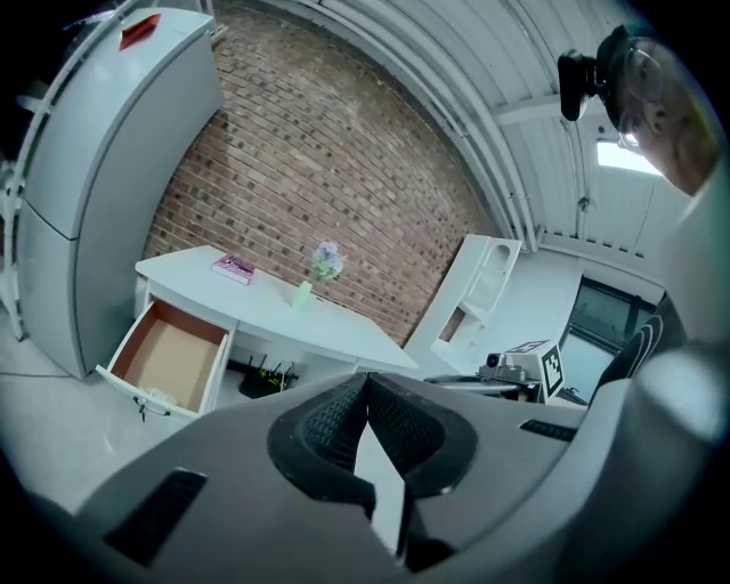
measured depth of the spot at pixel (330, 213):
110.6cm.
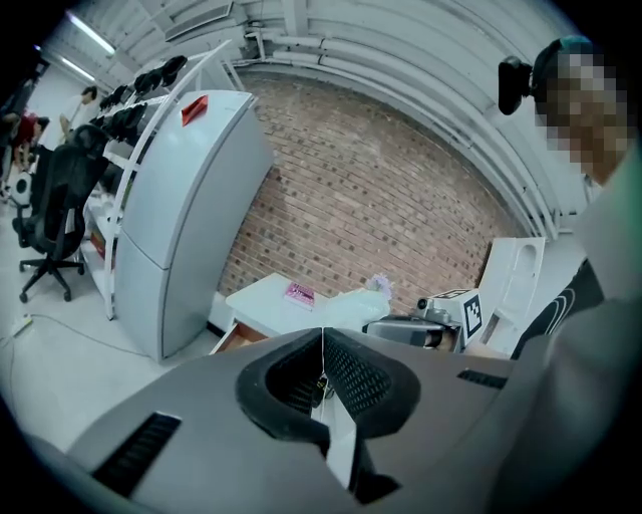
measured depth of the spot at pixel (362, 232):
117.1cm.
